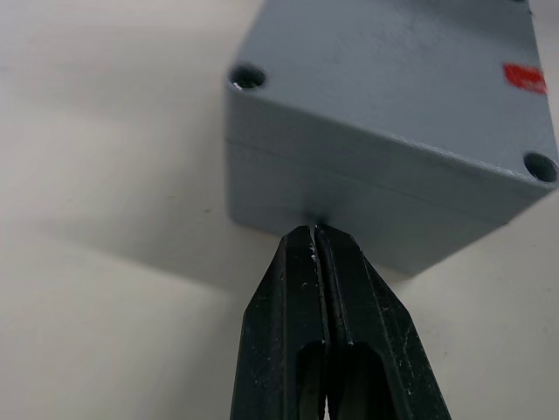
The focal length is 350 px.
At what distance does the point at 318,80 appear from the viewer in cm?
7.2

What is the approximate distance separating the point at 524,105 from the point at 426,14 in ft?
0.121

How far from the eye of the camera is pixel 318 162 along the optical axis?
0.254ft

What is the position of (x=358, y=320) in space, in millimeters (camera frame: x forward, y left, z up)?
(60, -14, -19)

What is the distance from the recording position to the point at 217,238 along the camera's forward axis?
0.359ft

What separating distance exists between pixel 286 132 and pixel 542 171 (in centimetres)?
5.3

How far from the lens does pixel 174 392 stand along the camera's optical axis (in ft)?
0.282

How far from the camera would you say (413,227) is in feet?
0.291

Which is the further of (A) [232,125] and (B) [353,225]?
(B) [353,225]

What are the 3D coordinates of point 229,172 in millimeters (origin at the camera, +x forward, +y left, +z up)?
(90, 13, 9)

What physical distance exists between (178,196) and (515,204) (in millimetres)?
94

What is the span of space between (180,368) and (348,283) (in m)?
0.053

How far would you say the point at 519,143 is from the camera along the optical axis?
0.071 meters

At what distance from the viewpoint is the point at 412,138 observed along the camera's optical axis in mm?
67

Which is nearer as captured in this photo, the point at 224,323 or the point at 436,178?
the point at 436,178

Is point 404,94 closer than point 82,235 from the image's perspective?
Yes

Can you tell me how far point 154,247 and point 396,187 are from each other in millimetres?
73

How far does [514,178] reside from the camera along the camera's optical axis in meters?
0.067

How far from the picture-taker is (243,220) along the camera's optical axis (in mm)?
112

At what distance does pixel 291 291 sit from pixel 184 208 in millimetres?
60

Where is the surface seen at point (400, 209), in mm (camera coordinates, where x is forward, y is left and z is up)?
(83, -29, 0)
